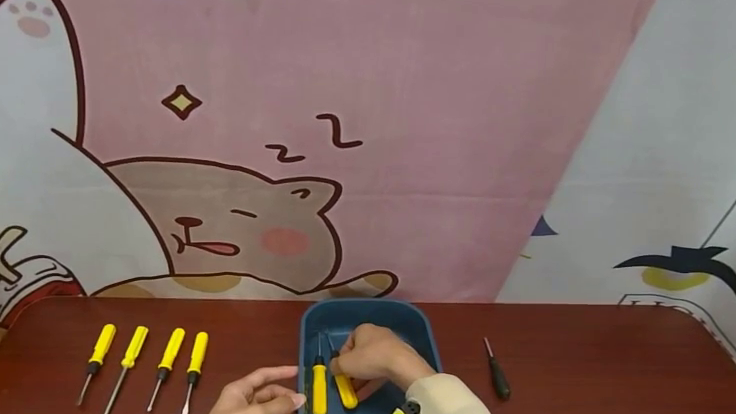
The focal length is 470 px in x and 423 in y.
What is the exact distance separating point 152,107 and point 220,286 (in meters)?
0.323

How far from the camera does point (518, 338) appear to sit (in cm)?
68.6

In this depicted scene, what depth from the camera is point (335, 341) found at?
25.03 inches

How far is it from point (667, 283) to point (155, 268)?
28.58 inches

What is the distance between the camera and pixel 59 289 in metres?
0.663

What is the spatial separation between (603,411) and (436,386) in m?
0.261

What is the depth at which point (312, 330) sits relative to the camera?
61.5 centimetres

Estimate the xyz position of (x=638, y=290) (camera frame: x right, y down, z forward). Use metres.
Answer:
(0.381, 0.136, 0.744)

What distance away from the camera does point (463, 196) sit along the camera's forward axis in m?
0.596

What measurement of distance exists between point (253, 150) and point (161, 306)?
1.105 ft

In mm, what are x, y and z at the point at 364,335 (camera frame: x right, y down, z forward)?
(-4, 167, 545)

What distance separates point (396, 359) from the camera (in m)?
0.477

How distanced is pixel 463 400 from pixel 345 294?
0.308 metres

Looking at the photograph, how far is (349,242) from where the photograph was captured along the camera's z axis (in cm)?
63.1

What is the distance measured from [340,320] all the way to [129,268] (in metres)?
0.324

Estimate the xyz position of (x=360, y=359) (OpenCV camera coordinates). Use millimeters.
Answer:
(-7, 184, 504)

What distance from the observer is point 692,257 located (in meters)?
0.700

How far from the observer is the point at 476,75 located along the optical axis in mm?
497

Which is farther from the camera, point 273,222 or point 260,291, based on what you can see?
point 260,291
